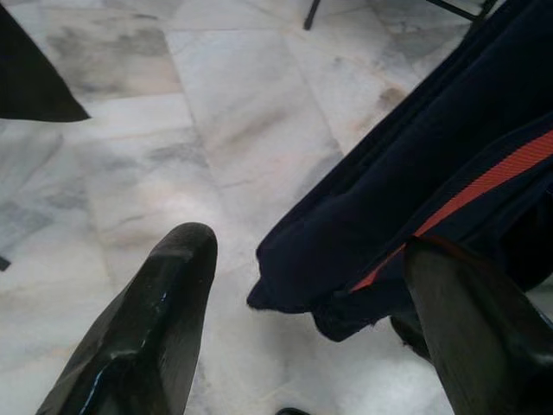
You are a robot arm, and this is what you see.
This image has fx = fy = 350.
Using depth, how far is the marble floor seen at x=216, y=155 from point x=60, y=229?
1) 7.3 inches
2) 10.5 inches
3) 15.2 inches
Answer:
3
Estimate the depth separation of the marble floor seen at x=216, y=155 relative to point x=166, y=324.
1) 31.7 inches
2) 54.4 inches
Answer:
1
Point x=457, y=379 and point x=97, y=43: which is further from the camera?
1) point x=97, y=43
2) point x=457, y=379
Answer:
1
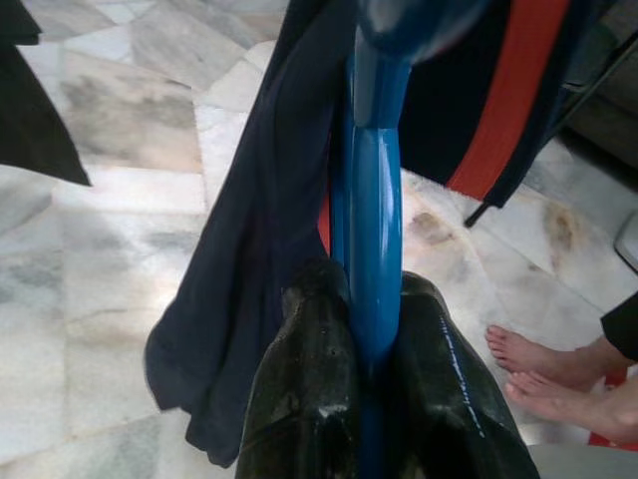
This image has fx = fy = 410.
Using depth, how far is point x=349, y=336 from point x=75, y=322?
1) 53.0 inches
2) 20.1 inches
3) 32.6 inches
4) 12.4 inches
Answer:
3
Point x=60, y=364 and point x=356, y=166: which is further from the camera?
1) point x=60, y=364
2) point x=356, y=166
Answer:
1
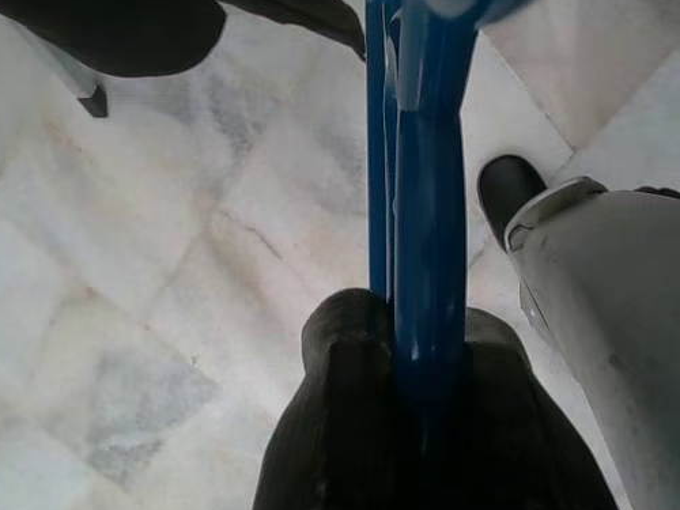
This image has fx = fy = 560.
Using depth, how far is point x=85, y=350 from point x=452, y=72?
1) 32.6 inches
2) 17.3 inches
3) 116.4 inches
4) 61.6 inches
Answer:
1
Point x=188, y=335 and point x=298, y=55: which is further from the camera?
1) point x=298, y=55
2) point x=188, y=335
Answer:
2
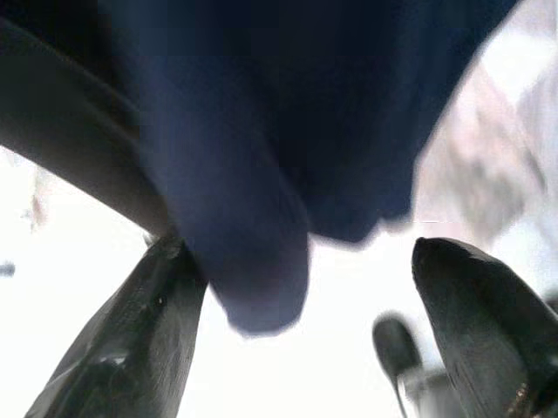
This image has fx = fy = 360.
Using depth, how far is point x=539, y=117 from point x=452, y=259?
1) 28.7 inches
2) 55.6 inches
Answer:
1
